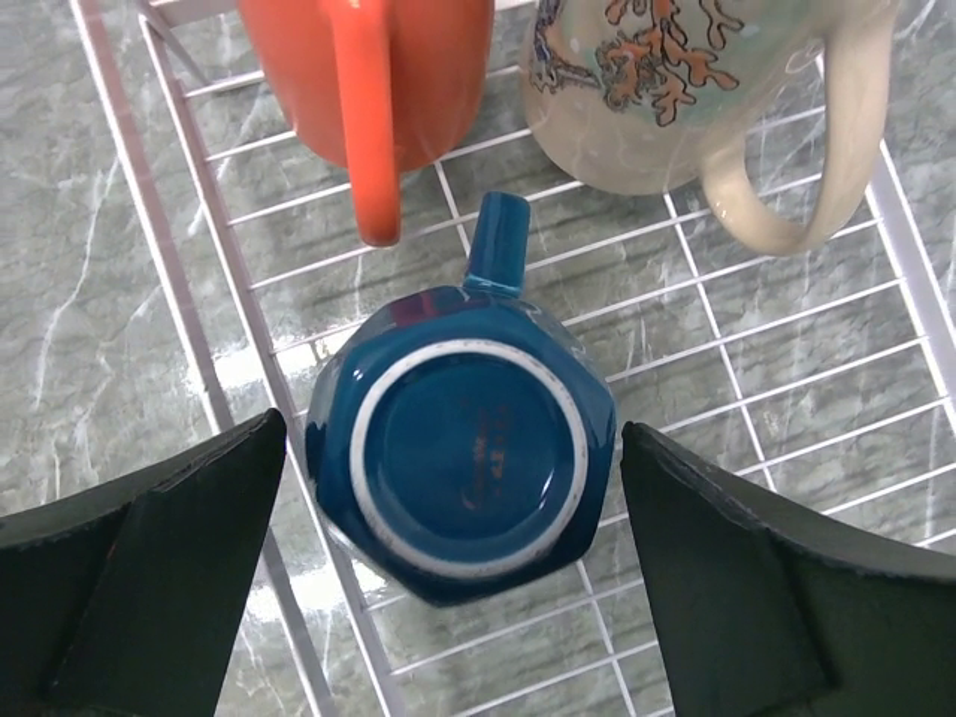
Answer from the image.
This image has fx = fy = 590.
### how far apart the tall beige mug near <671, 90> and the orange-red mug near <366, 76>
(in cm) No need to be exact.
8 cm

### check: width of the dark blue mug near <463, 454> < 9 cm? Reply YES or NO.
YES

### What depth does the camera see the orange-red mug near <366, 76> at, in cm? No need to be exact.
15 cm

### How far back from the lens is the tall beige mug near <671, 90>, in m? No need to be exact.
0.16 m

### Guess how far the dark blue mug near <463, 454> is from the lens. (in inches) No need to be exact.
4 in

